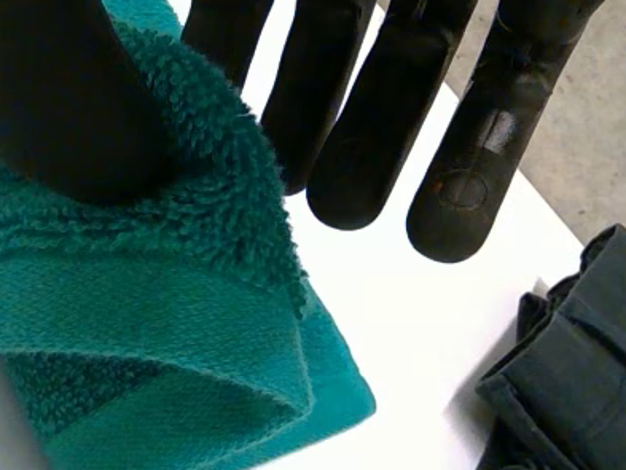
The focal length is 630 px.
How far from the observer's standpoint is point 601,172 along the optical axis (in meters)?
0.600

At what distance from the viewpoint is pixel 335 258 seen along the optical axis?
290 millimetres

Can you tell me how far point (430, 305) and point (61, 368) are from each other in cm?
22.3

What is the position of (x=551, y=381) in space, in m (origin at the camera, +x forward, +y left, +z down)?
(0.244, -0.090, 0.055)

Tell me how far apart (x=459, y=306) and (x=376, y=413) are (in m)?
0.119

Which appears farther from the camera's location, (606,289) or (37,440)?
(606,289)

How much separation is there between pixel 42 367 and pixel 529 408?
0.183 metres

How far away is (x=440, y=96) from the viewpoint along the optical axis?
595 mm

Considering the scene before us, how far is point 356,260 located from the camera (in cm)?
30.2

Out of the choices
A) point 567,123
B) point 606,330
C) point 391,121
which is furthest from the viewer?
point 567,123

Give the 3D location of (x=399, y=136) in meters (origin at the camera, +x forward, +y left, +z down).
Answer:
(0.128, -0.017, -0.020)

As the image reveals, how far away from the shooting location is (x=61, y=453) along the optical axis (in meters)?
0.137

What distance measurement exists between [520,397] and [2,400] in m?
0.187

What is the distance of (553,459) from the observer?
240mm

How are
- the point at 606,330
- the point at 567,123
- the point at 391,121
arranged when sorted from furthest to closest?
1. the point at 567,123
2. the point at 606,330
3. the point at 391,121

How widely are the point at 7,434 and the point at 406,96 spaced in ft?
0.393

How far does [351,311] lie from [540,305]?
17.2cm

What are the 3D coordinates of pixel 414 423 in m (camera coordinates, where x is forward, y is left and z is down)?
(0.259, -0.041, 0.077)

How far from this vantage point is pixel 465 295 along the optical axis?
362 millimetres

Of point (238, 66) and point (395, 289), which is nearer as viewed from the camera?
point (238, 66)

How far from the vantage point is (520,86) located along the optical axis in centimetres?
11.9

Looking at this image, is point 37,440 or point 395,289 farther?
point 395,289

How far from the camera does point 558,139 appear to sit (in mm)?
609
